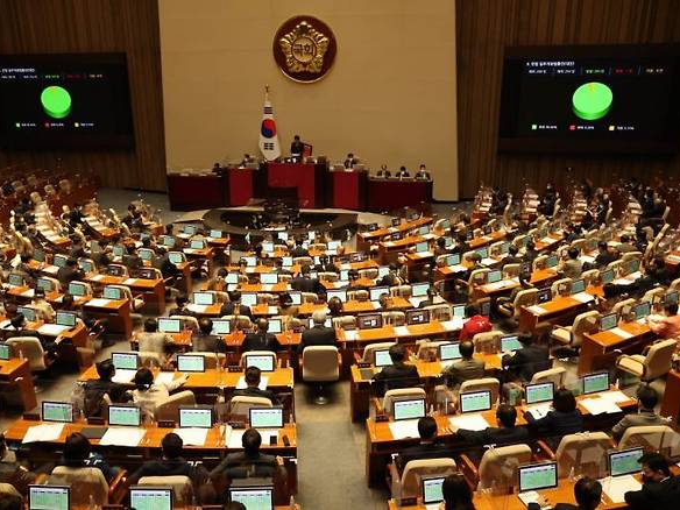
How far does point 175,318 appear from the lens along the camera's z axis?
9.61 m

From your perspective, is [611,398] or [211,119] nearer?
[611,398]

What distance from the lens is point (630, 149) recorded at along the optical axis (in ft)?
68.4

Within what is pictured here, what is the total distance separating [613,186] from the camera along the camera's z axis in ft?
66.6

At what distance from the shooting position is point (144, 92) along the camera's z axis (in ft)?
77.4

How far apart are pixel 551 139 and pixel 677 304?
13204 millimetres

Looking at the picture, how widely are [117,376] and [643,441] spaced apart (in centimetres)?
619

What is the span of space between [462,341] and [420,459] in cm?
269

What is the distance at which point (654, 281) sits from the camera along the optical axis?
1086 centimetres

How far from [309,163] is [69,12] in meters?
11.2

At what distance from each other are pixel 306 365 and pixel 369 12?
51.4ft

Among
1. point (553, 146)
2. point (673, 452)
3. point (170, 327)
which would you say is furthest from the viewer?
point (553, 146)

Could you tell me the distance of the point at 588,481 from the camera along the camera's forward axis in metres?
5.14

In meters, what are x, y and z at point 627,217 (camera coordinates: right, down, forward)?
(7.29, -0.96, 16.35)

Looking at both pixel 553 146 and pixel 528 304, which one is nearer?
pixel 528 304

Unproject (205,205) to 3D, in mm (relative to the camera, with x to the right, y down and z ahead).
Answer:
(-4633, -1704, 21802)

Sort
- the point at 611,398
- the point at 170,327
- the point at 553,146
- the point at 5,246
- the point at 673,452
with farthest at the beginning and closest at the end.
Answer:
1. the point at 553,146
2. the point at 5,246
3. the point at 170,327
4. the point at 611,398
5. the point at 673,452

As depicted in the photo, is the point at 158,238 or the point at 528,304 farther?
the point at 158,238

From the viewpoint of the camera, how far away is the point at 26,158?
2545cm

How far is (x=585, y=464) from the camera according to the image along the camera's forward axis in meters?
6.10

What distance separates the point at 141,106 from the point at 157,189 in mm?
3188

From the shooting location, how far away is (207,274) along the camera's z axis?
14.9 m

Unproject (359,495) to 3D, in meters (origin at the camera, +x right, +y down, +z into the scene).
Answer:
(0.22, 2.72, 7.20)
